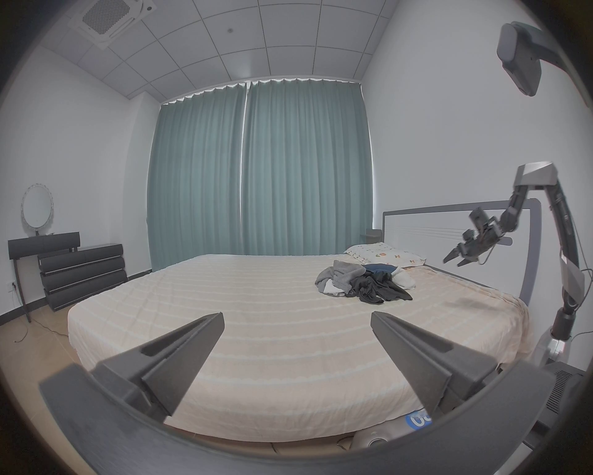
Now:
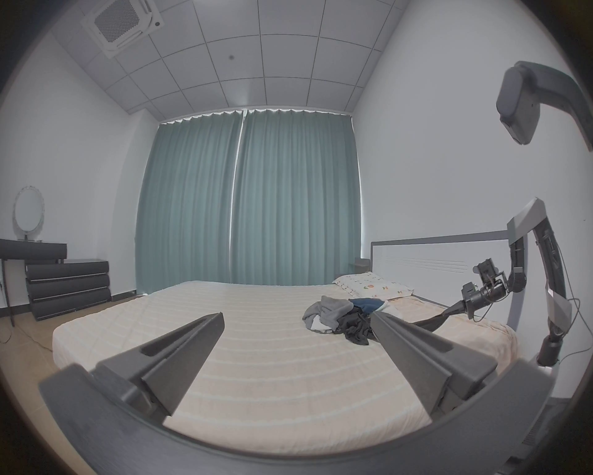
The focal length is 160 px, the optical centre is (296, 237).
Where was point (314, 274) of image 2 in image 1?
[326, 244]
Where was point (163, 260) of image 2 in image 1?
[176, 238]
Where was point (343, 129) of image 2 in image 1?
[352, 96]
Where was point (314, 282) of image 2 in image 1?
[325, 252]
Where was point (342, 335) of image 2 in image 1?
[355, 298]
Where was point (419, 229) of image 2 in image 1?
[433, 197]
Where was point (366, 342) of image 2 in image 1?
[379, 300]
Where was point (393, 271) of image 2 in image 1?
[405, 241]
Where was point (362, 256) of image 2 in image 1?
[374, 227]
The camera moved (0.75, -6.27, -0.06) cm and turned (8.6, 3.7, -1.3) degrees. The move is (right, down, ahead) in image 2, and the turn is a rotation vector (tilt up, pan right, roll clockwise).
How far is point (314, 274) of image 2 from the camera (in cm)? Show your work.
Same point in image 1: (326, 244)
Lens distortion: small
With the camera's turn undone = (326, 244) rotated by (-8.6, -3.7, 1.3) degrees = (315, 269)
Shift in y = 269 - 274 = -5 px, too small to triangulate
Estimated depth ≈ 198.2 cm
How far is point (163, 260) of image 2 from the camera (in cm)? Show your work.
Same point in image 1: (176, 238)
Lens distortion: too large to triangulate
Estimated depth ≈ 185.0 cm
